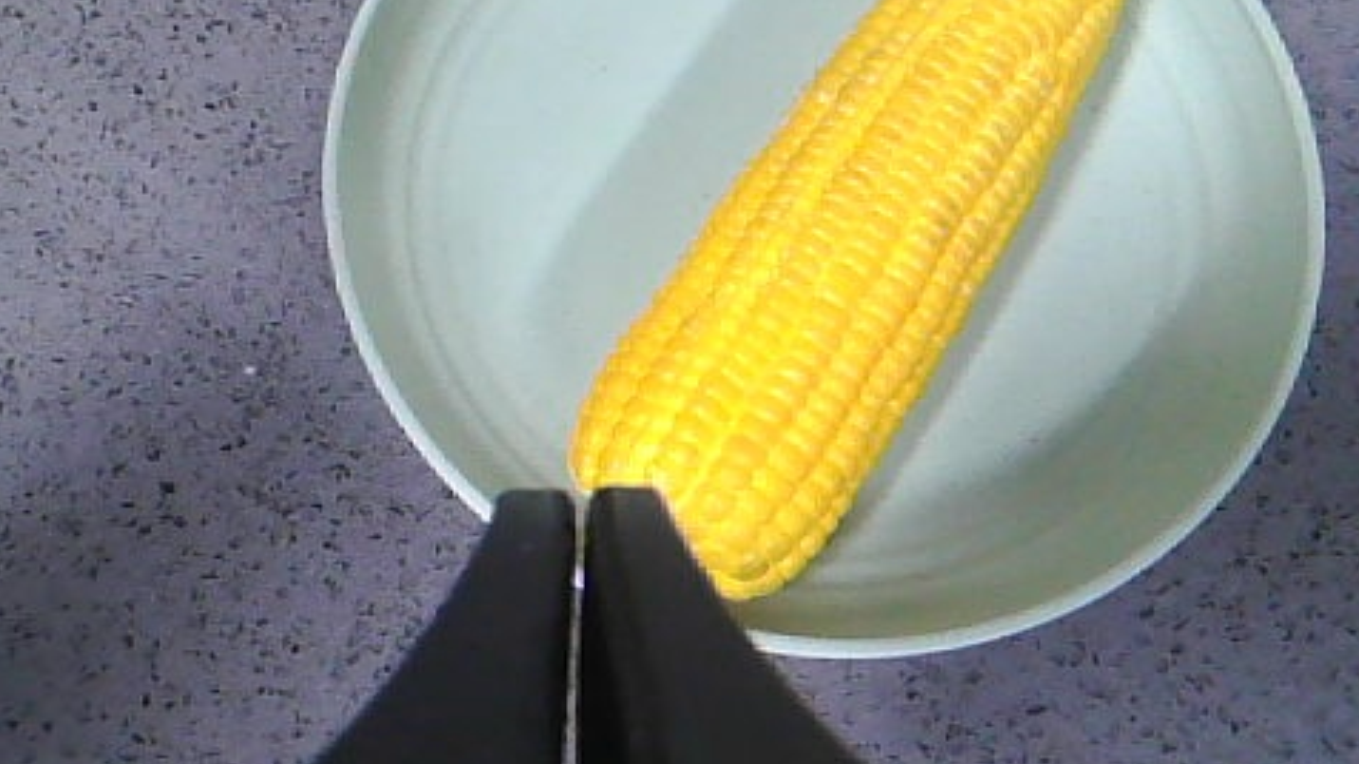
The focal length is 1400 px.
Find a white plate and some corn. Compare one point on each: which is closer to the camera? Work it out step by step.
White plate: at (594, 27), depth: about 31.5 cm
Corn: at (759, 391), depth: about 24.2 cm
Compare the depths: 24.2 < 31.5
Answer: corn
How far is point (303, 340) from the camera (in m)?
0.296
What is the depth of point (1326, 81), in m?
0.318
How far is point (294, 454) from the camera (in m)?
0.287
